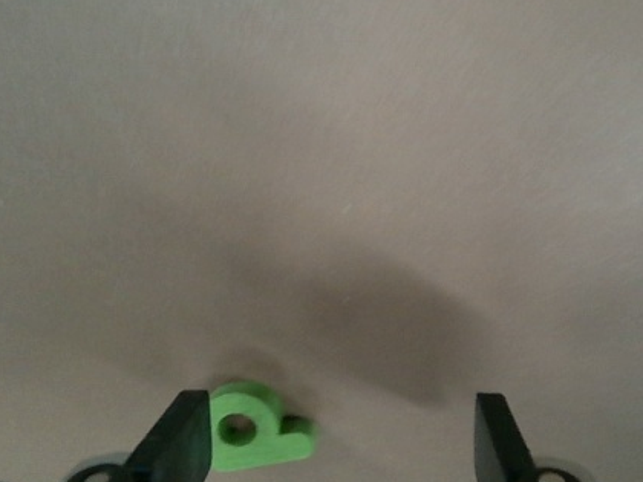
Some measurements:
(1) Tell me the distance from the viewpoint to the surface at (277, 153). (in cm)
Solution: Estimated at 16.5 centimetres.
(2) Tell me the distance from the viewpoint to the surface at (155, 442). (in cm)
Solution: Estimated at 13.3 centimetres.
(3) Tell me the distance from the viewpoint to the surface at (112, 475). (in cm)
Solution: Estimated at 11.8 centimetres.
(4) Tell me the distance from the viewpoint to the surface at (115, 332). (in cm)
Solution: Estimated at 18.4 centimetres.
